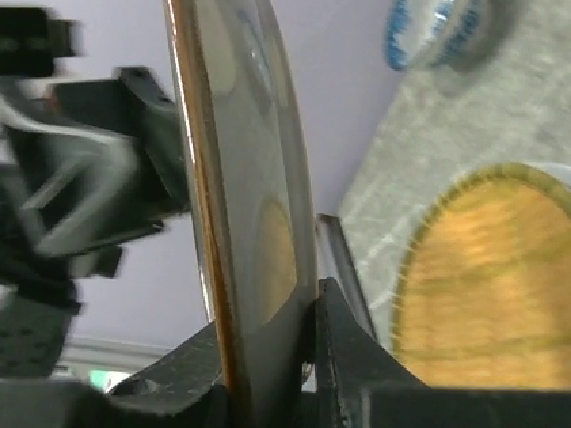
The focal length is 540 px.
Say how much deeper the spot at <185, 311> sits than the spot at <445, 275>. 43.7 cm
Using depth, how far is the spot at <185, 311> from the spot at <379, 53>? 45.2 cm
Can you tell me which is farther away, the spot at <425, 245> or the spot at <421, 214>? the spot at <421, 214>
